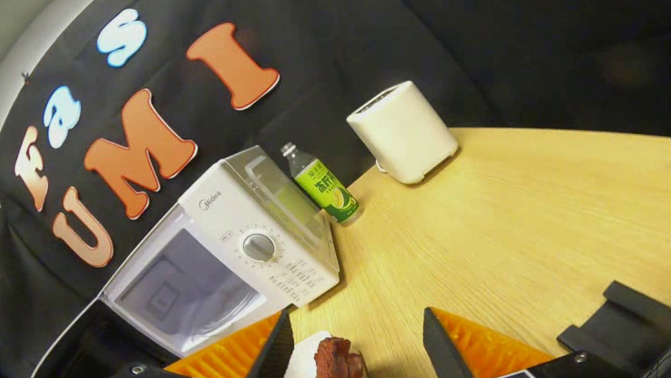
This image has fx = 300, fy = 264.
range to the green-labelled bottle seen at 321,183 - 54.4 centimetres
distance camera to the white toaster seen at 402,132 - 44.8 centimetres
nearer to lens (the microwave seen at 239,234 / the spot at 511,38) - the microwave seen at 239,234
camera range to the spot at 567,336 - 11.0 centimetres
